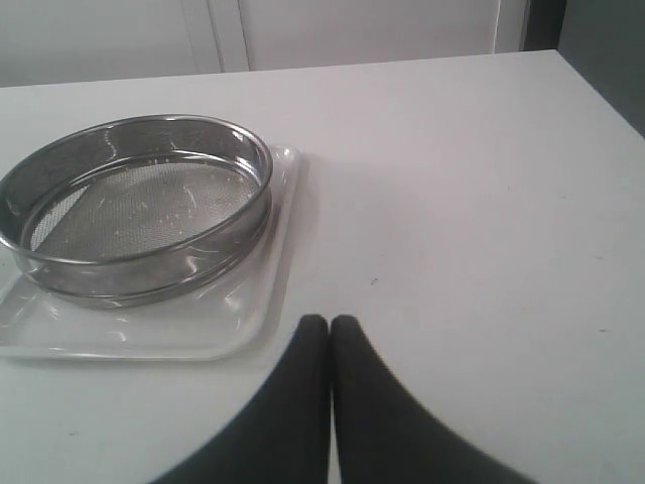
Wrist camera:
Q1. Who is nearer to the camera, the spot at (448, 107) or the spot at (171, 262)?
A1. spot at (171, 262)

Q2. How far apart are the spot at (171, 262) and the spot at (161, 199) in real space, point to point, in centimetres? Digits only.
A2. 12.1

Q3. How far from the camera would you say the spot at (161, 199) is, in centimetres? Digits only.
A3. 43.4

Q4. Straight-line distance, the spot at (421, 368) to the spot at (375, 204), in centimetres? Digits only.
A4. 16.4

